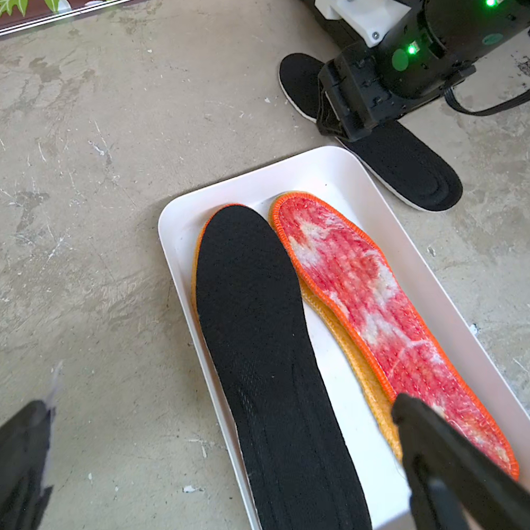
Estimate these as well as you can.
the storage box located at (324,171) observed depth	349 mm
the storage box located at (324,171) lateral offset	right 93 mm
